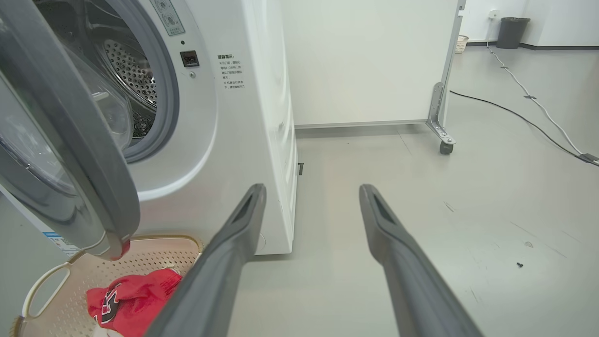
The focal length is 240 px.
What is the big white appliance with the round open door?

It is a front-loading laundry machine, most likely a washing machine.

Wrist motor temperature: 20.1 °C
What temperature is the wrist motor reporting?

The wrist motor is reporting 20.1 °C.

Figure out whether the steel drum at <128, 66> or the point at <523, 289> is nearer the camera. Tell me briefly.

Should be the point at <523, 289>.

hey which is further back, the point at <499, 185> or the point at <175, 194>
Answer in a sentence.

The point at <499, 185> is farther.

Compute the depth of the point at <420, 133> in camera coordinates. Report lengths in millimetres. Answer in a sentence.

It's roughly 1097 mm from the lens.

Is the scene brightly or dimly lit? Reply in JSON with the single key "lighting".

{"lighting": "bright"}

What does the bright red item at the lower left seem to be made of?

It seems to be made of soft fabric.

